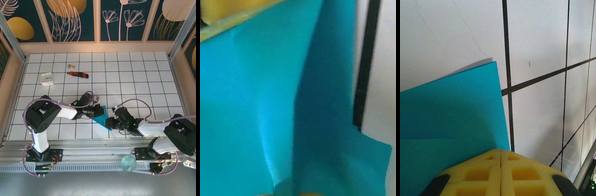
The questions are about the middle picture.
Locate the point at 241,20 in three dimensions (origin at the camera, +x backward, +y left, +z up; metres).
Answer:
(-0.088, 0.016, 0.021)

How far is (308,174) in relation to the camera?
0.101 m

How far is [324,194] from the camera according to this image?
0.100 metres

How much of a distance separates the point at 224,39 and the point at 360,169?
6.9 cm

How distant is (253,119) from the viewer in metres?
0.118

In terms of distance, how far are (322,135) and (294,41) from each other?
0.031 metres

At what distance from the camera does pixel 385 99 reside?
9.1 cm

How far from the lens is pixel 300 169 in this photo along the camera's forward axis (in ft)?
0.334

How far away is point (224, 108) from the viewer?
12.6 centimetres

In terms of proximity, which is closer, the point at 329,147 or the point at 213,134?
the point at 329,147

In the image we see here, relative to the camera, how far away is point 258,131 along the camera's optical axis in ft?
0.380

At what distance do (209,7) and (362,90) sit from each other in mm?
49

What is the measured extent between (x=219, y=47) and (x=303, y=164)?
56 mm

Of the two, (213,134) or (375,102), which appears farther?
(213,134)

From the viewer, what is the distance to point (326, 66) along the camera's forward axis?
0.098m

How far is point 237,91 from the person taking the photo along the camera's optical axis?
12.1cm

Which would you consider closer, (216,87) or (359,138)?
(359,138)

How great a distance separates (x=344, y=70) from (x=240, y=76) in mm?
41

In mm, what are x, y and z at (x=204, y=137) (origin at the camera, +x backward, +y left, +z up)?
(-133, 39, -17)

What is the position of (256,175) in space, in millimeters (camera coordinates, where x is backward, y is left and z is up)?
(-121, 16, -29)
